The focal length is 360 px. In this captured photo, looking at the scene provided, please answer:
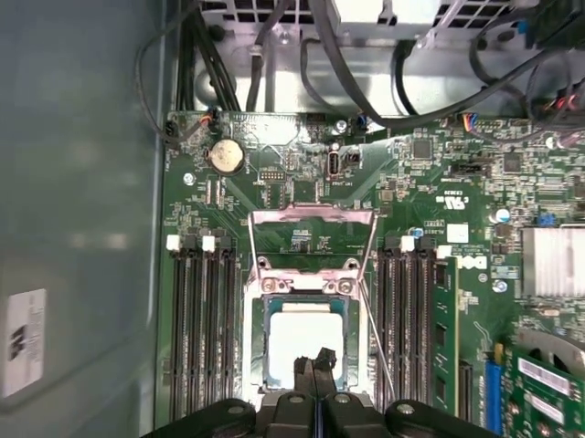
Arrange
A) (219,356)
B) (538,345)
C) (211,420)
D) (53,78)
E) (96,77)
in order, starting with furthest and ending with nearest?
(219,356) > (538,345) > (96,77) > (53,78) > (211,420)

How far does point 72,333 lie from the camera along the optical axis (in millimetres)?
139

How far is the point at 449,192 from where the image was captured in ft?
0.756

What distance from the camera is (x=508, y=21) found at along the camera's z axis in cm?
22.4

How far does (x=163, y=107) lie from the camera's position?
0.750 feet

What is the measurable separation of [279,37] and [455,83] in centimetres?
12.6

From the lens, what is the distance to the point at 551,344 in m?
0.178

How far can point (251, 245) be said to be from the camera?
219mm

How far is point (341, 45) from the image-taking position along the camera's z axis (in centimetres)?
25.1

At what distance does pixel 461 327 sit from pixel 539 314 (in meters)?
0.051

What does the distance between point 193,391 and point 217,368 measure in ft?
0.065

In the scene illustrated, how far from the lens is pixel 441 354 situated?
8.16 inches

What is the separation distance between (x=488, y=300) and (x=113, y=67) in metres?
0.247

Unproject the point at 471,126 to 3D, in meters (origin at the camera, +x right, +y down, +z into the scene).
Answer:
(0.107, -0.058, 0.214)

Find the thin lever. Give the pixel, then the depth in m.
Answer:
[377,338], 0.222 m

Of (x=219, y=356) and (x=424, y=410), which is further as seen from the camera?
(x=219, y=356)

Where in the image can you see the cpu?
[306, 340]

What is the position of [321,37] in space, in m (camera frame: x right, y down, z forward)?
(0.014, -0.086, 0.167)

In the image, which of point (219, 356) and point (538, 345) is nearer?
point (538, 345)
